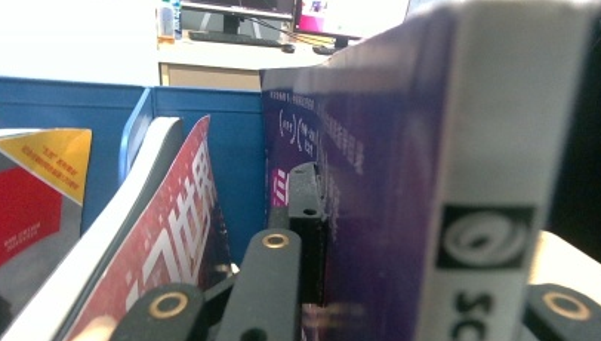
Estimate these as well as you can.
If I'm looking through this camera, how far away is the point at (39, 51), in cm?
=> roughly 110.0 centimetres
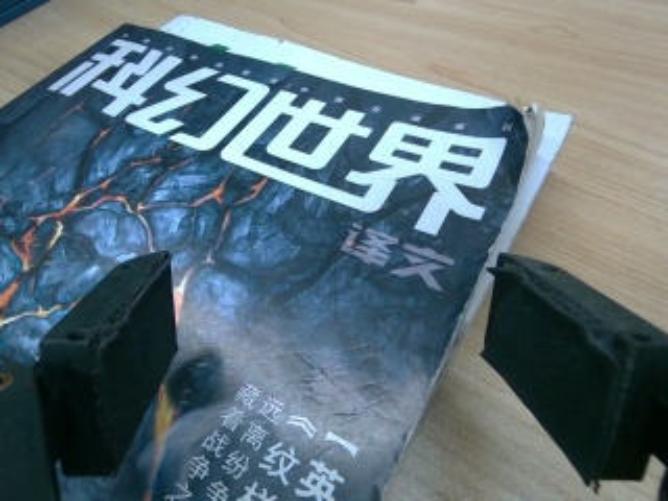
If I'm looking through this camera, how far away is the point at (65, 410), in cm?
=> roughly 6.2 centimetres
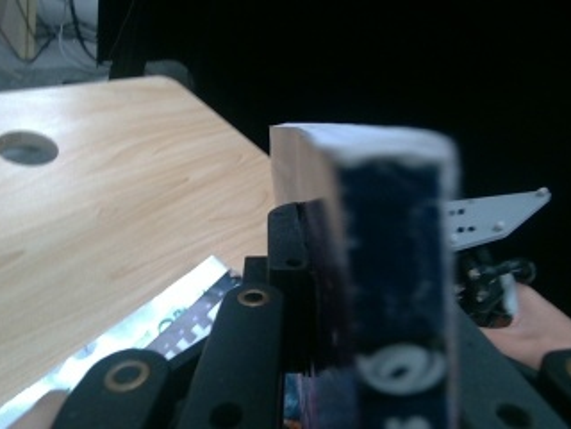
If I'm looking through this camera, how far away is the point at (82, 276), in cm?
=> roughly 28.3 centimetres
